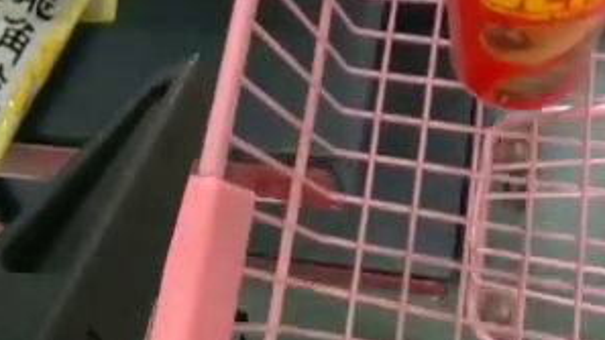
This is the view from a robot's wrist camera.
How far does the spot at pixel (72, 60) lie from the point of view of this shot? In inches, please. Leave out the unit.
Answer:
21.8
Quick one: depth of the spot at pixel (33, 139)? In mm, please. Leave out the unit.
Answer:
552
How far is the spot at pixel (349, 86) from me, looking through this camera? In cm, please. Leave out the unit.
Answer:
46.1
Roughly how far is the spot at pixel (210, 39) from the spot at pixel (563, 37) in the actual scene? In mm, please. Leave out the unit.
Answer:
327
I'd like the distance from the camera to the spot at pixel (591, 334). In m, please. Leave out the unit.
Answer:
0.804
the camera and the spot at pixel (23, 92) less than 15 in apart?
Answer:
No.
